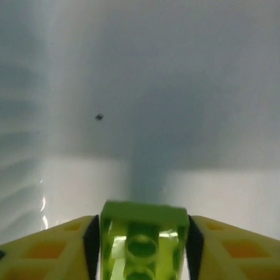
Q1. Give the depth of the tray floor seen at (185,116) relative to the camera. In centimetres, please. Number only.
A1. 11.2

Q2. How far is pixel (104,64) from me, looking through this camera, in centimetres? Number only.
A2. 11.2

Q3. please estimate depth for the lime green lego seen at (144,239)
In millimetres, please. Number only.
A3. 82

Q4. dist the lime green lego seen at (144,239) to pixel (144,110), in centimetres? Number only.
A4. 6.0

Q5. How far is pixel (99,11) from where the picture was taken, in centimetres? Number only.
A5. 10.7

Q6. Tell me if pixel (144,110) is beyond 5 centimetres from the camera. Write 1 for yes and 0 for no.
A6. 1

